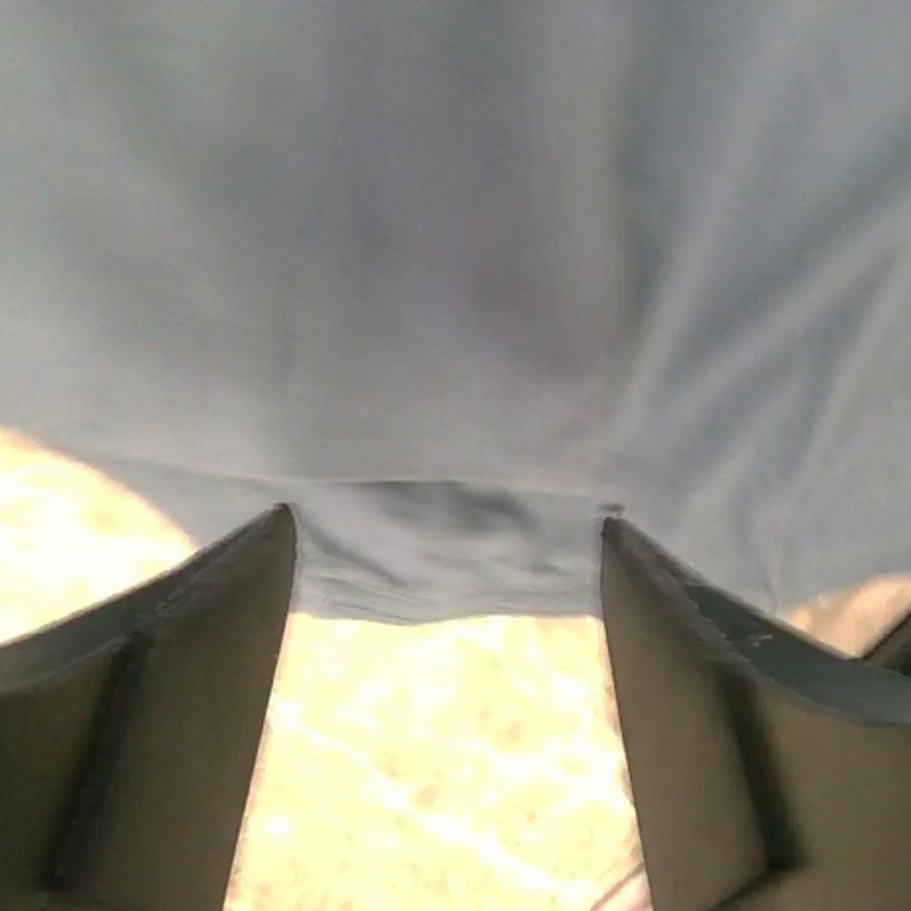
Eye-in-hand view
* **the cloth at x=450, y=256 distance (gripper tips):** 7.0 cm
